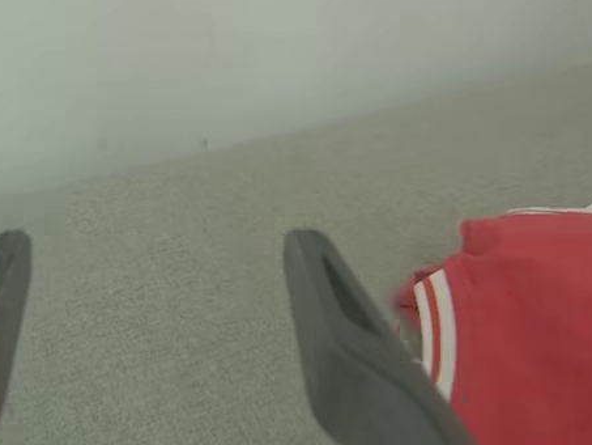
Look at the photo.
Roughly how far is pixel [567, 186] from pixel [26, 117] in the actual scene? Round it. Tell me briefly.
Straight line: 38 centimeters.
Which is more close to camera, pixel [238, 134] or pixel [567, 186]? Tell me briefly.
Looks like pixel [567, 186].
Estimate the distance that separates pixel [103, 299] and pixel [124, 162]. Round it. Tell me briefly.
About 29 centimeters apart.
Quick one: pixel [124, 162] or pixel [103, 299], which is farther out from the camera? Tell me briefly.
Probably pixel [124, 162].
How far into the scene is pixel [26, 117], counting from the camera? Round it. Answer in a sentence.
I'd estimate 47 centimeters.
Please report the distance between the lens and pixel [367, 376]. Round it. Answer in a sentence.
Pixel [367, 376] sits about 9 centimeters away.
